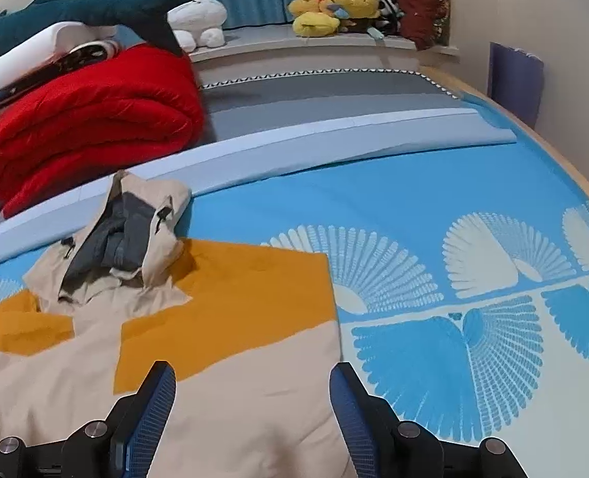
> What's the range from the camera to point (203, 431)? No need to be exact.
About 24 centimeters.
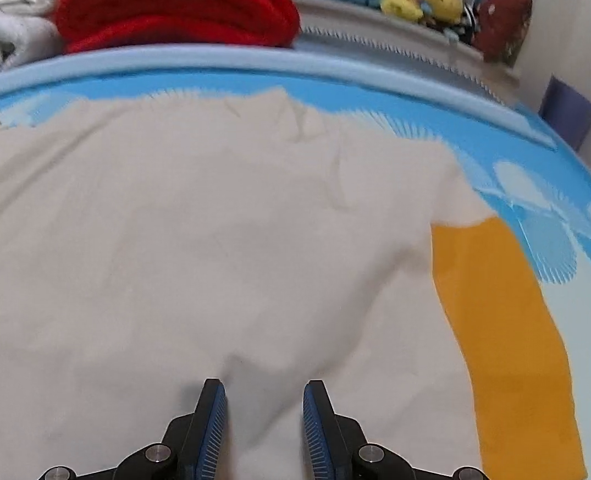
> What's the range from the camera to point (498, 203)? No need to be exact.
About 40 centimeters.
